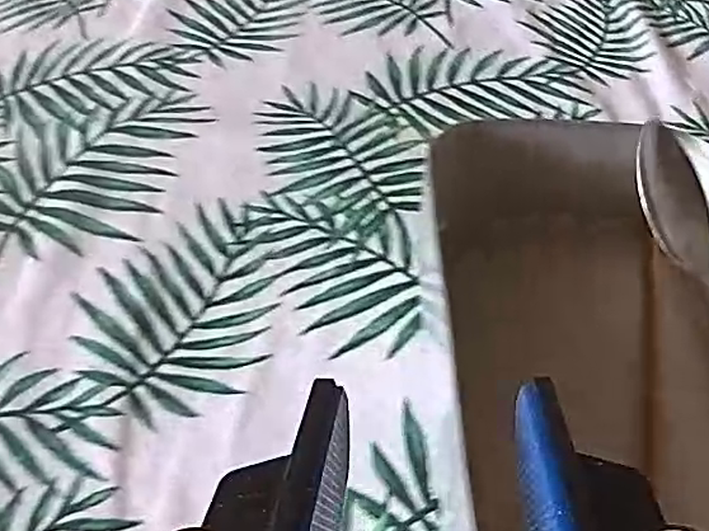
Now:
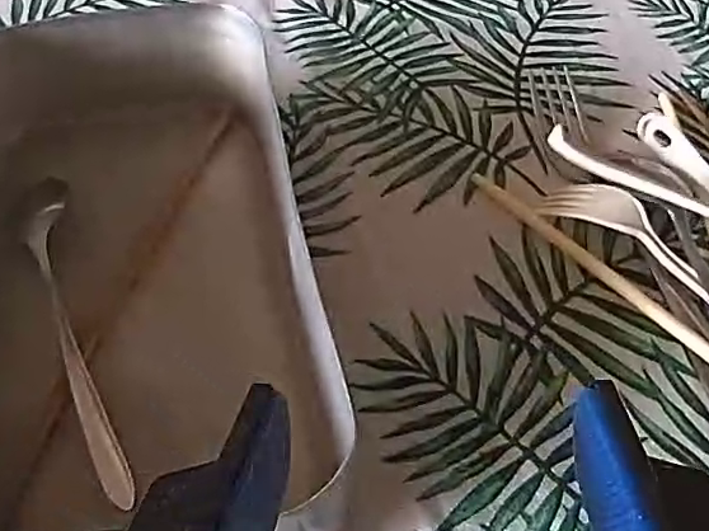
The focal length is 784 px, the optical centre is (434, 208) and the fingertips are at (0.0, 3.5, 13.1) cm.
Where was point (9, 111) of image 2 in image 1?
[448, 205]
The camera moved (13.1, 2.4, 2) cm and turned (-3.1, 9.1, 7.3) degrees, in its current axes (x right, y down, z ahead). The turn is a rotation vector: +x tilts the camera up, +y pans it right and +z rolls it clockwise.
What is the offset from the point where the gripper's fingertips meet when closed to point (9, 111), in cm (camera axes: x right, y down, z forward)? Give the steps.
In image 1: (448, 205)
Lens distortion: too large to triangulate
Estimated depth ≈ 28.3 cm
Right of the camera ≈ -17.3 cm
Down from the camera ≈ -3.9 cm
From the fingertips = (right, down, depth) - fingertips = (-17.3, -3.9, 28.3) - (0.0, 3.5, 13.1) = (-17.3, -7.4, 15.2) cm
Between the fingers? no
